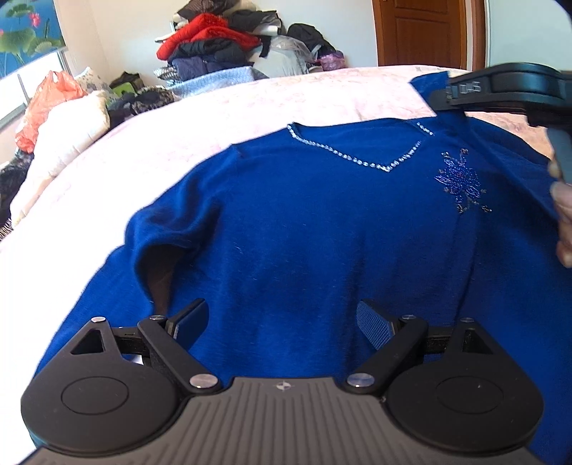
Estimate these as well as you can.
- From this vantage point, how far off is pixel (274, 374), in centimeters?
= 14.4
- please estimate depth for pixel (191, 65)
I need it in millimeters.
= 1365
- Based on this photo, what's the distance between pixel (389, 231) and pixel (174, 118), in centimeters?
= 54.3
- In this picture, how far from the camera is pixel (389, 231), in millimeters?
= 198
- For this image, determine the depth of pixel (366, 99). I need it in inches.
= 16.4
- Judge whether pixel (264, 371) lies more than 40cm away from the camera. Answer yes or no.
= No.
